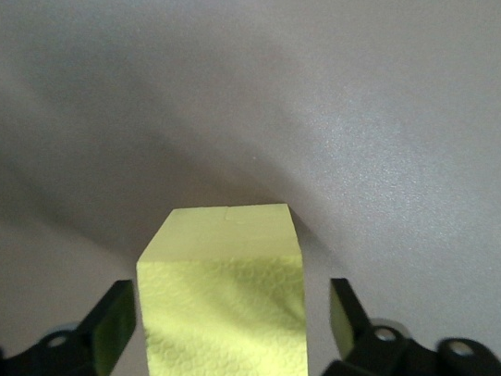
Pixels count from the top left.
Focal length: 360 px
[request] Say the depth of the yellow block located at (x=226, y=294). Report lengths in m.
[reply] 0.123 metres
